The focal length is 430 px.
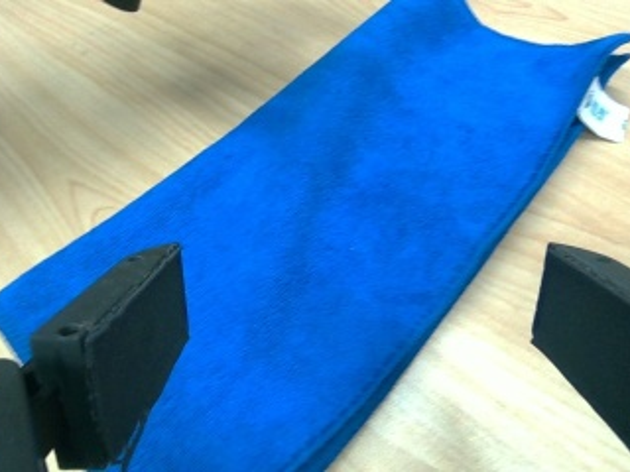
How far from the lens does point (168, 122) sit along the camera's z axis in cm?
25.5

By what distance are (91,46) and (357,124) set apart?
22.6 centimetres

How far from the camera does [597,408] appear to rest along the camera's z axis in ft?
0.256

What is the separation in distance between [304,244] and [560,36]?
0.213 meters

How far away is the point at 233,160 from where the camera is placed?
0.222m

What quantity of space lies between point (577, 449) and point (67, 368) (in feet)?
0.494

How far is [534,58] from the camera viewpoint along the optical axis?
0.239 metres

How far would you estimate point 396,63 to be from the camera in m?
0.239

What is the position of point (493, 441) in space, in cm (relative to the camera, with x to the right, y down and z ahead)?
(5.9, 6.9, 14.1)

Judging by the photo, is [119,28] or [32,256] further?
[119,28]

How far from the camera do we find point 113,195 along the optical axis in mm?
227

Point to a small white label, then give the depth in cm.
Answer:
(601,111), 20.7 cm

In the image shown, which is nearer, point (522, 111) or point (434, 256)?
point (434, 256)

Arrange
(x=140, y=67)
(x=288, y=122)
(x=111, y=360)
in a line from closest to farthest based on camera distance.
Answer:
1. (x=111, y=360)
2. (x=288, y=122)
3. (x=140, y=67)

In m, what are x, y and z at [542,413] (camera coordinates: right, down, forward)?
(0.077, 0.061, 0.143)

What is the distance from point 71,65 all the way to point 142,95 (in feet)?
0.249

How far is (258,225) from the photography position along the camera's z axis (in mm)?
195

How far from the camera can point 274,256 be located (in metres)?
0.185
